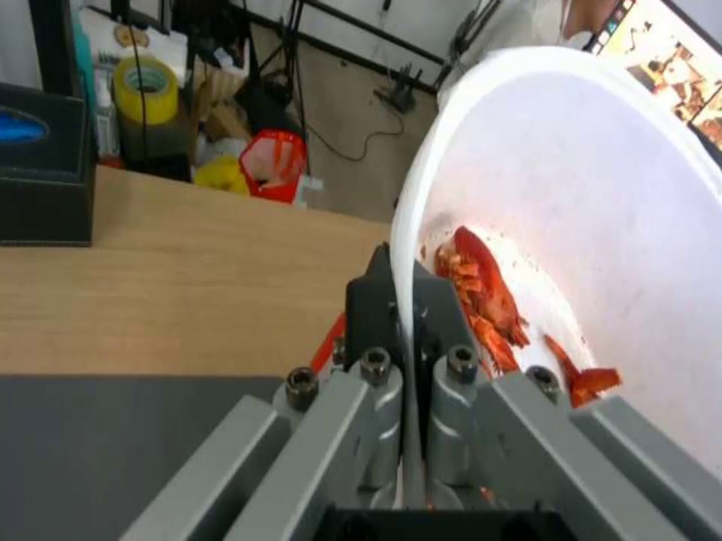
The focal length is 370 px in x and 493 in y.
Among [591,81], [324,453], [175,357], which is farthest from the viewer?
[175,357]

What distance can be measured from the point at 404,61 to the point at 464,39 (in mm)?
1256

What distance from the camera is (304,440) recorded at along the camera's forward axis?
0.074m

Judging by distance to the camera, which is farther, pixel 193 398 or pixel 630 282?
pixel 193 398

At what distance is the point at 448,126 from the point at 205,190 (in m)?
0.574

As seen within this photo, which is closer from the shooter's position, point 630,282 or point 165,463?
point 630,282

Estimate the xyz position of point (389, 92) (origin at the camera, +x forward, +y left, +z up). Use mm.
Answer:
(3060, -236, 1135)

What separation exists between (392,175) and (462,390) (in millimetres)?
2437

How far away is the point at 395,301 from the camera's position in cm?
11.8

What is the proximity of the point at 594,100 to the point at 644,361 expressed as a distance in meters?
0.118

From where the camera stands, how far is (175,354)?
469 mm

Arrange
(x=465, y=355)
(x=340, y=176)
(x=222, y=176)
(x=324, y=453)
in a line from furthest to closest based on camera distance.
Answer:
1. (x=340, y=176)
2. (x=222, y=176)
3. (x=465, y=355)
4. (x=324, y=453)

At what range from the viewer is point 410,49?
3.014m

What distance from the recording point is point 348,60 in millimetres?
3014

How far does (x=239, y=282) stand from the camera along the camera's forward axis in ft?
1.842

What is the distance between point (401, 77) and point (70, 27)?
112.38 inches

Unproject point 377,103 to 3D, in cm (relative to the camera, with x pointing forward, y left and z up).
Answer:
(288.0, -13.3, 100.1)

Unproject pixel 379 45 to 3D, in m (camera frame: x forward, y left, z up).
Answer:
(2.964, -0.149, 1.387)

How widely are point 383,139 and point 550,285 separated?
8.299 feet

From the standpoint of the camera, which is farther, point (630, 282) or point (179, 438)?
point (179, 438)

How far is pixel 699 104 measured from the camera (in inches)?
41.21

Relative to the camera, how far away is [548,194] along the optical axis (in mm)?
213

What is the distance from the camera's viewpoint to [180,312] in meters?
0.499
